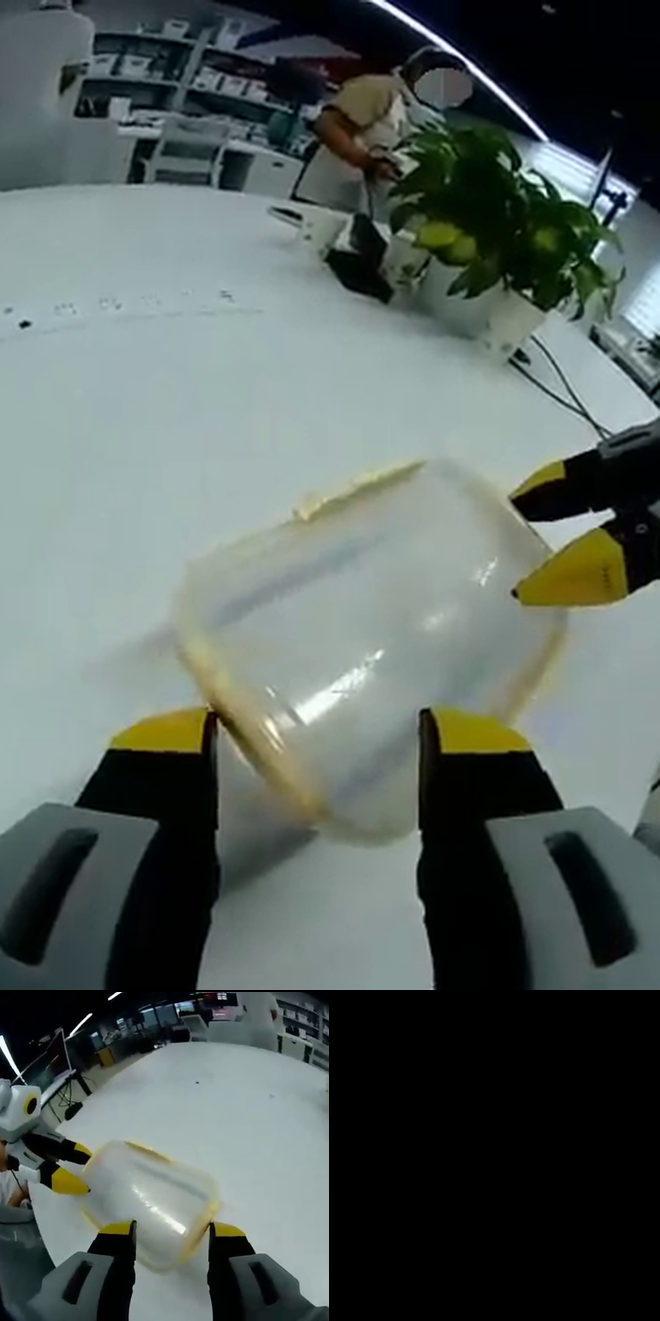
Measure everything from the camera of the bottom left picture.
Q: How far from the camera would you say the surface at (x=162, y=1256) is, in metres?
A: It's 0.154 metres away.
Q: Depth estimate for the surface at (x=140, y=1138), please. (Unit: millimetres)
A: Looks like 295 millimetres.
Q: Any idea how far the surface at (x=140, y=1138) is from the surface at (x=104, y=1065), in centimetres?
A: I get 531.8 centimetres.
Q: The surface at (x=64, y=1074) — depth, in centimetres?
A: 51.8 centimetres from the camera.
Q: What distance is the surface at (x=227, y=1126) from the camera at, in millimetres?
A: Approximately 251 millimetres.
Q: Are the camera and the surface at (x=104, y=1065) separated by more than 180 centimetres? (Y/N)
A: Y
